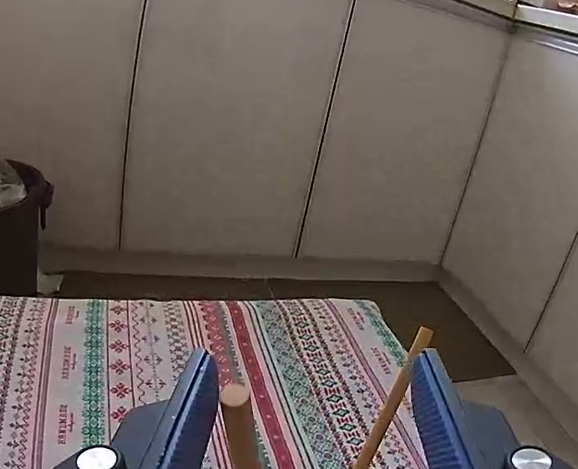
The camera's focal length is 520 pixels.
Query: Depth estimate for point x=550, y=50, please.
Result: 926 millimetres
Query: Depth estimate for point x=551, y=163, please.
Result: 935 millimetres
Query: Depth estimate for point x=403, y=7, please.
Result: 962 millimetres
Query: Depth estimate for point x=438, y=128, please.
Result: 1112 millimetres
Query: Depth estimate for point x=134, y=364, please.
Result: 435 millimetres
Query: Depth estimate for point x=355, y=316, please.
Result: 577 millimetres
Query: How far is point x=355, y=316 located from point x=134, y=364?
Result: 258 millimetres
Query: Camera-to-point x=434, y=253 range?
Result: 1285 millimetres
